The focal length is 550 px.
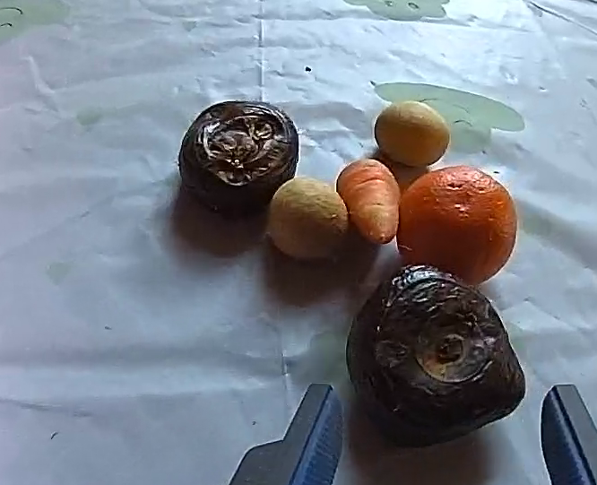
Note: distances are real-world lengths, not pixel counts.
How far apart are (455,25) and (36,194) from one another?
0.229 m

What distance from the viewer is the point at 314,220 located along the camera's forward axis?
168mm

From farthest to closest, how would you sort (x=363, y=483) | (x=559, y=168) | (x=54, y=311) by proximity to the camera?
(x=559, y=168)
(x=54, y=311)
(x=363, y=483)

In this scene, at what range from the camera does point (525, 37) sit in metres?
0.287

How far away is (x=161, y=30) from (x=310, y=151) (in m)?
0.105

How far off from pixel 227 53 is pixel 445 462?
193 millimetres

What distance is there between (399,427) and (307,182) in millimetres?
79

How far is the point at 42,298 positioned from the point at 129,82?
104 mm

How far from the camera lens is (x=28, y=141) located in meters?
0.199

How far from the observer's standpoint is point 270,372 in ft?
0.513

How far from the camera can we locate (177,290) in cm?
17.0

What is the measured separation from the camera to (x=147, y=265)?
0.570 feet

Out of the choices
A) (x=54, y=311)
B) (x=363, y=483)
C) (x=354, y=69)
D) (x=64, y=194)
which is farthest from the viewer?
(x=354, y=69)

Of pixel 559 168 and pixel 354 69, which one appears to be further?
pixel 354 69

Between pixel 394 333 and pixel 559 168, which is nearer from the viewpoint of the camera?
pixel 394 333

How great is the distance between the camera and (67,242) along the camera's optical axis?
17.6 cm

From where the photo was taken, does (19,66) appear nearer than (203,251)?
No

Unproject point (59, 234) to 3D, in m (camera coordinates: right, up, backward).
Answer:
(-0.083, 0.003, -0.177)

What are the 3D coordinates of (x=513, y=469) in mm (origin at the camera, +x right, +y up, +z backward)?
(59, -67, -141)

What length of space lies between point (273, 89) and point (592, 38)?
0.722ft

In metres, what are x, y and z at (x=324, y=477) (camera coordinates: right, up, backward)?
(0.003, -0.046, -0.101)

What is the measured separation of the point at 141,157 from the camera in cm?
20.0

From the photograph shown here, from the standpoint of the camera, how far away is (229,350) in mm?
159
